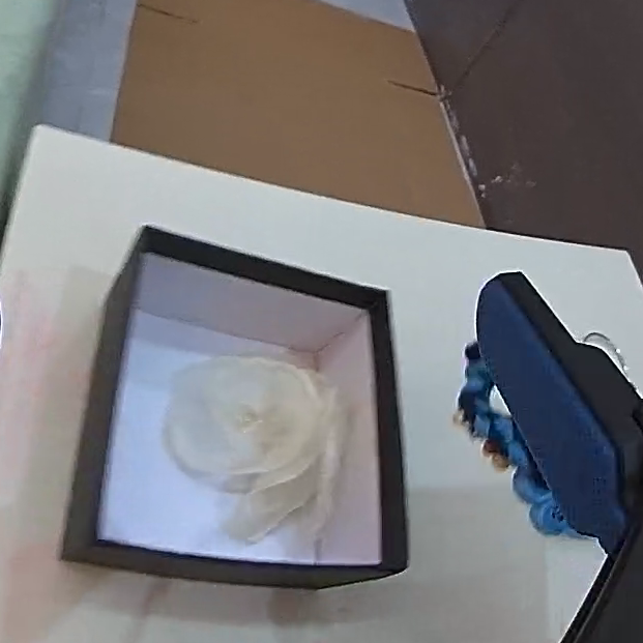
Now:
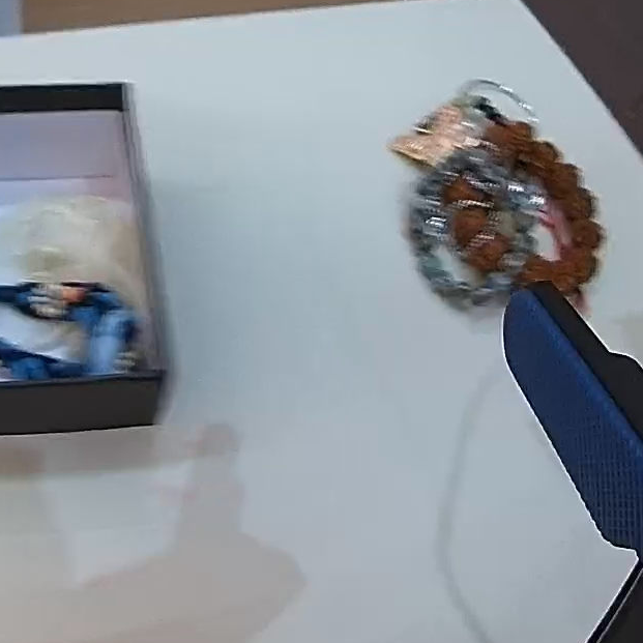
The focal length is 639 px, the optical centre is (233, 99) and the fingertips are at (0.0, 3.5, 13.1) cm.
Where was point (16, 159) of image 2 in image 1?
[244, 319]
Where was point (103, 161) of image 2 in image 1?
[314, 338]
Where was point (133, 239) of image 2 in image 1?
[349, 429]
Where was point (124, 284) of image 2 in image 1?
[330, 463]
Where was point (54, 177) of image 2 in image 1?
[262, 340]
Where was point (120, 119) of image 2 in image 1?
[370, 323]
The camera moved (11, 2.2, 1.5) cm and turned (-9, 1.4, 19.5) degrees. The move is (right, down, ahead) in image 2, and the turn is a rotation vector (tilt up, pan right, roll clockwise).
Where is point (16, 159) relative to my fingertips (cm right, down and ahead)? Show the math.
Same point in image 1: (244, 319)
Lens distortion: small
Corrected for the turn = (244, 319) rotated by (9, -1.4, -19.5) degrees = (282, 200)
Disparity in x = 282 - 16 = 266 px
Pixels from centre = 282 - 233 = 49 px
Depth = (focal length × move right - pixels from centre × move ahead) / disparity = (639 × 11 - 49 × 1.5) / 266 = (7029 - 73.5) / 266 = 6955.5 / 266 = 26.1 cm
Right of the camera ≈ -9.3 cm
Down from the camera ≈ 2.6 cm
Offset = (right, down, depth) - fingertips = (-9.3, 2.6, 26.1) - (0.0, 3.5, 13.1) = (-9.3, -0.9, 13.0) cm
Between the fingers? no
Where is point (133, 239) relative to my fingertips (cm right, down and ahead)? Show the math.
Same point in image 1: (349, 429)
Lens distortion: too large to triangulate
Depth ≈ 21.4 cm
Right of the camera = (x - centre x) × depth / focal length = (133 - 233) × 21.4 / 639 = -3.3 cm
Down from the camera = (y - centre y) × depth / focal length = (239 - 99) × 21.4 / 639 = 4.7 cm
Offset = (right, down, depth) - fingertips = (-3.3, 4.7, 21.4) - (0.0, 3.5, 13.1) = (-3.3, 1.2, 8.3) cm
Between the fingers? no
